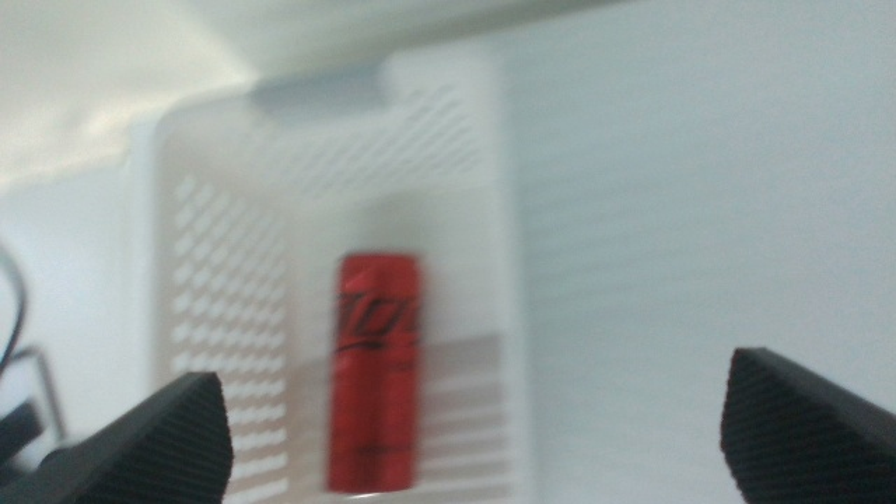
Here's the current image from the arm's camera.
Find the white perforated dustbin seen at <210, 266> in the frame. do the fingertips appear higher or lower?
lower
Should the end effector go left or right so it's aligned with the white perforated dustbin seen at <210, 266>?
left
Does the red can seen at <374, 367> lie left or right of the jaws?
left
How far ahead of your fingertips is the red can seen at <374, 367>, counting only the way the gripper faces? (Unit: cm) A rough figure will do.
approx. 22cm
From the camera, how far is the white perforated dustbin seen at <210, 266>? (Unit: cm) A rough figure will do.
approx. 35cm
